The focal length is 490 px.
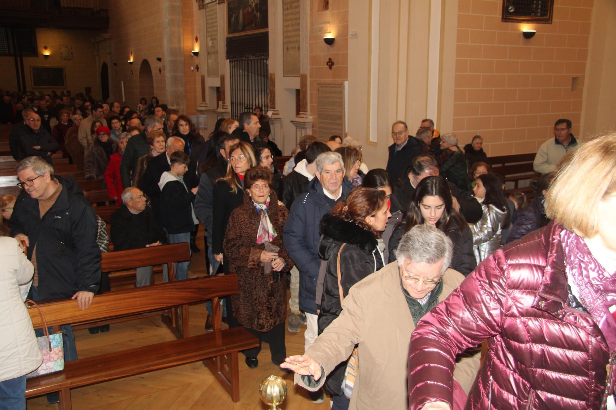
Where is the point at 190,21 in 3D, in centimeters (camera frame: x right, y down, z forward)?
(-412, -646, 1725)

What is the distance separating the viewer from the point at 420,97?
8258mm

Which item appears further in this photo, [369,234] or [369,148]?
[369,148]

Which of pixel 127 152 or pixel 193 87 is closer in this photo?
pixel 127 152

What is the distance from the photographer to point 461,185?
5543 mm

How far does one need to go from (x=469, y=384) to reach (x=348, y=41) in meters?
7.83

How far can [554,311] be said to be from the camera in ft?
3.92

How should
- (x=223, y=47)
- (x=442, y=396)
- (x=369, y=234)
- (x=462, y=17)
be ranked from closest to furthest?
1. (x=442, y=396)
2. (x=369, y=234)
3. (x=462, y=17)
4. (x=223, y=47)

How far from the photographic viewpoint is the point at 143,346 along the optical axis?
3.67 metres

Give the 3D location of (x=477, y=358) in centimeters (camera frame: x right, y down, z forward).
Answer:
(77, 71, 225)

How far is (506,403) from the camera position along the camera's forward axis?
1281 mm

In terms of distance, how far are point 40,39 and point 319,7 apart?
20679 millimetres

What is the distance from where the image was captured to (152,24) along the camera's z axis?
60.5 ft

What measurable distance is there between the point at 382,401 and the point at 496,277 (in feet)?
3.61

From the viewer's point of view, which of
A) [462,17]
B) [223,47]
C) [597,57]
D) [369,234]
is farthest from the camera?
[223,47]

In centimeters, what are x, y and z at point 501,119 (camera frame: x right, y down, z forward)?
(343, -152, 872)

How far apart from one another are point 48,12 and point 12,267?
2395 cm

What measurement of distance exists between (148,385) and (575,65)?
9422 millimetres

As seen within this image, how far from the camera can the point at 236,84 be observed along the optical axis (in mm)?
14109

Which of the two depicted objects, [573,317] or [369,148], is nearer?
[573,317]

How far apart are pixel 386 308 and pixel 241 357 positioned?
2.39 metres

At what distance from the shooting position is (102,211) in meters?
5.71

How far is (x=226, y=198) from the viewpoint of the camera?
4.01 meters
